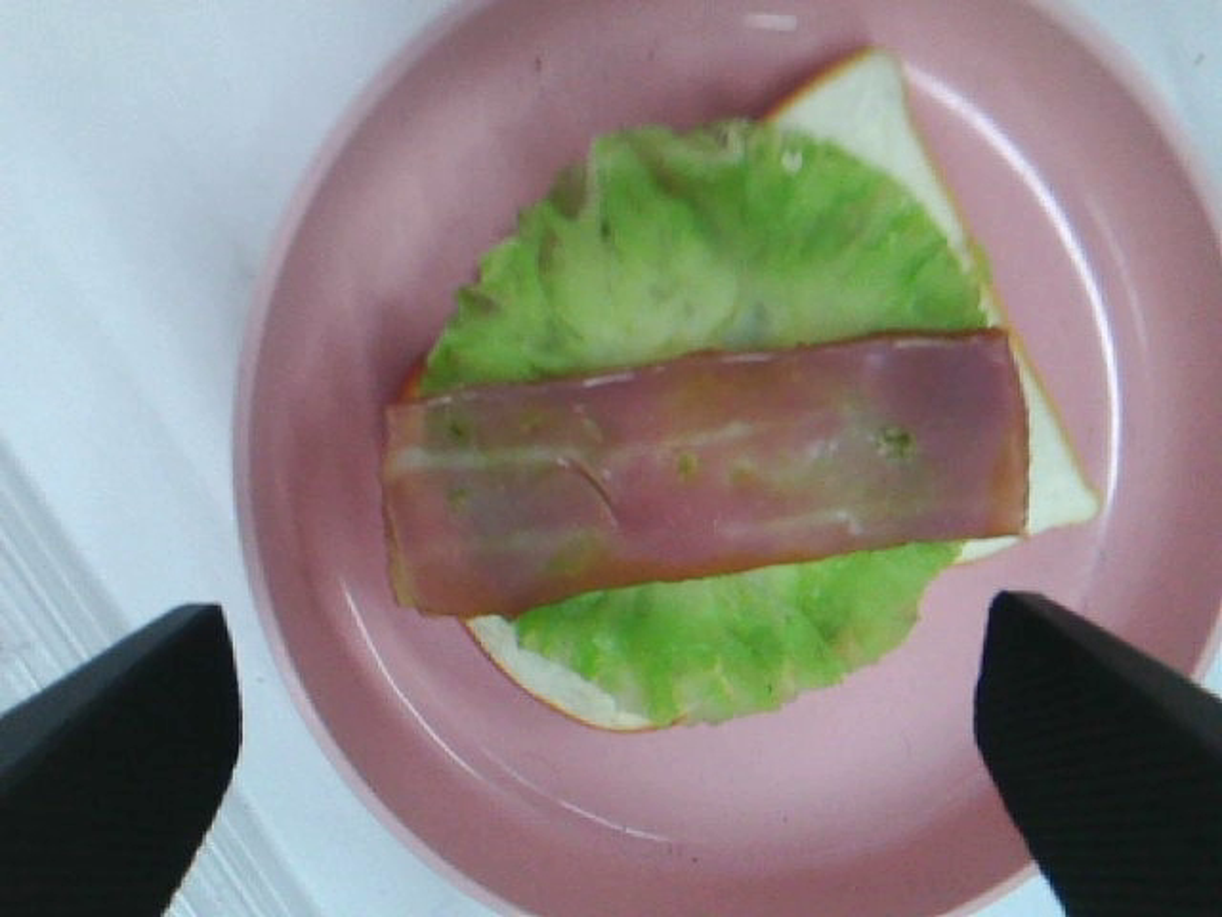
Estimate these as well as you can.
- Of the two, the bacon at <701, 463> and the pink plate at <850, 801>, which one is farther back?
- The pink plate.
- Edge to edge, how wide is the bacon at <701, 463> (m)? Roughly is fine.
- Roughly 0.04m.
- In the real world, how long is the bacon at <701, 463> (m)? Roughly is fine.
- Roughly 0.12m.
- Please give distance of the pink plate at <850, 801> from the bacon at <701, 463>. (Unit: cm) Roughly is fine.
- Roughly 10cm.
